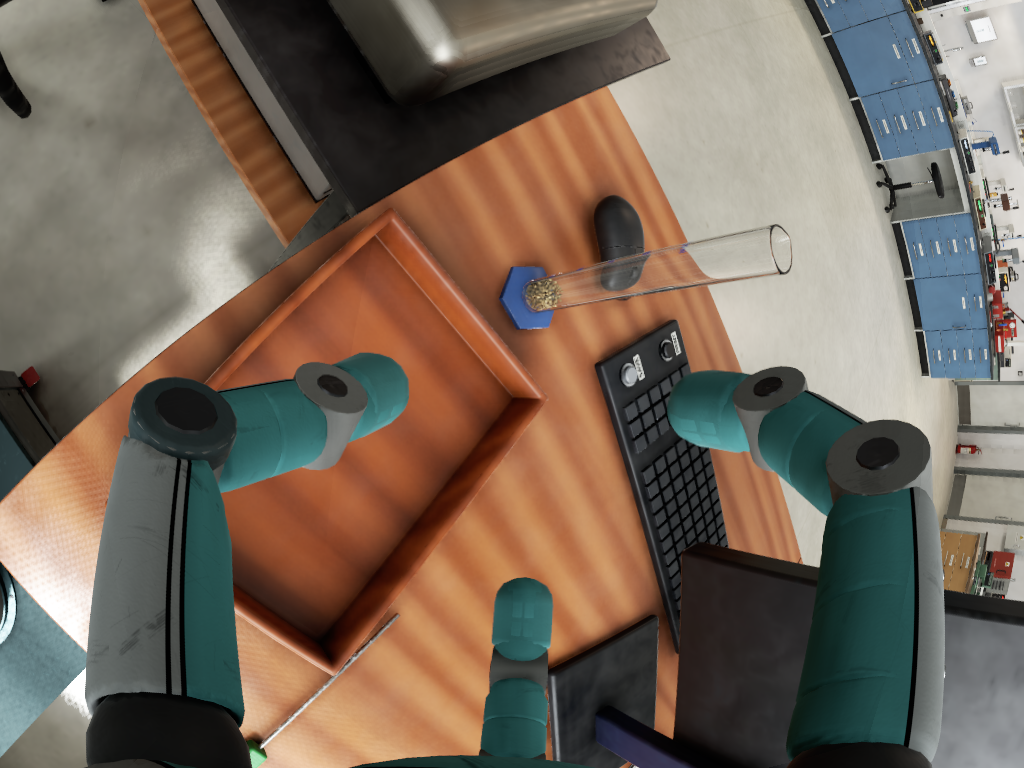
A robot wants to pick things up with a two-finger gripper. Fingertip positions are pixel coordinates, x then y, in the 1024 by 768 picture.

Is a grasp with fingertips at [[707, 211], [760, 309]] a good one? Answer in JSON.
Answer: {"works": true}

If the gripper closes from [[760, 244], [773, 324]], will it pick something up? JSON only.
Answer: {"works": false, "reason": "slips"}

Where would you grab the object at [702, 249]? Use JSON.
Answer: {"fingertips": [[727, 215], [744, 298]]}

